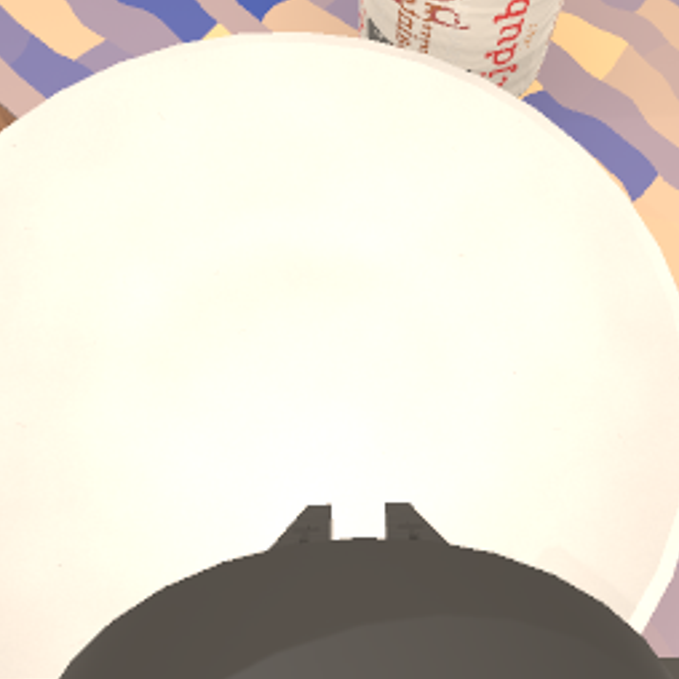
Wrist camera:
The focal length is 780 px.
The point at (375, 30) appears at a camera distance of 8.2 in.
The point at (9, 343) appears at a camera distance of 7.1 in.
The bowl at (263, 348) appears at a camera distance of 7.5 in.
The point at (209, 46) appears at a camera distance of 7.4 in.
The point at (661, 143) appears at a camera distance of 8.7 in.
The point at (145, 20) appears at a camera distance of 9.3 in.
